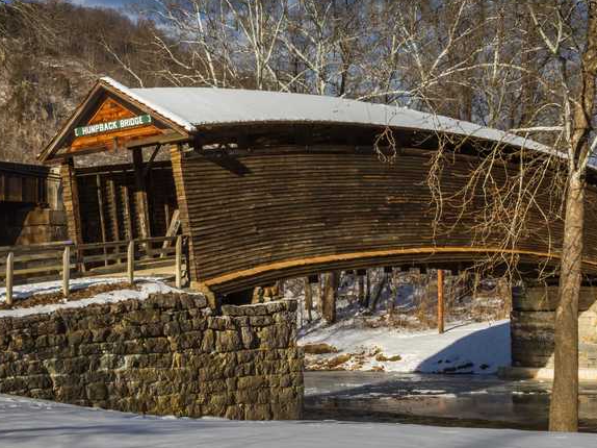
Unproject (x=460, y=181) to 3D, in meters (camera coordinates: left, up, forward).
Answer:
(-3.59, 0.93, 18.50)

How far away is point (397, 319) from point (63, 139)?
20908 millimetres

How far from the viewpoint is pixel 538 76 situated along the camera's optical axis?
34.4 ft

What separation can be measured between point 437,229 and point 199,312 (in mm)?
6602

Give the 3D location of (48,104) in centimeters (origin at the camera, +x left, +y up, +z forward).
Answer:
(2028, 966, 6837)

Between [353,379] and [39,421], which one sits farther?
[353,379]

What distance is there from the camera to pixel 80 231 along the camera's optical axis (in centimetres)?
1607

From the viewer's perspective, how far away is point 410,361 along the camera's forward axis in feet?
92.7

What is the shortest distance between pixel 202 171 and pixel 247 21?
14.7m

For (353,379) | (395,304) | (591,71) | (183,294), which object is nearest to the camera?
(591,71)

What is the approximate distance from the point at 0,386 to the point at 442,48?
20531 mm

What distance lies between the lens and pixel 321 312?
121 feet

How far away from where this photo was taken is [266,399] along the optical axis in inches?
558

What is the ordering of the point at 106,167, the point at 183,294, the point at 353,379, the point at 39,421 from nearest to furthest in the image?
the point at 39,421 < the point at 183,294 < the point at 106,167 < the point at 353,379

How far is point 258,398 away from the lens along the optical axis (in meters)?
14.1

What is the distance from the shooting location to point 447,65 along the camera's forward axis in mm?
28033

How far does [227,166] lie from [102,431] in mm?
8538

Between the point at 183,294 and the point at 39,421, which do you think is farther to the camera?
the point at 183,294

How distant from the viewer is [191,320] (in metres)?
13.3

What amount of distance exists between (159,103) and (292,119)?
2407 mm

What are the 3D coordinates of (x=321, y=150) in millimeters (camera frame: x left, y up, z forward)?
(-448, 1403, 16019)

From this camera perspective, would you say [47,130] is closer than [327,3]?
No

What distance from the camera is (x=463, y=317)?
33725 mm
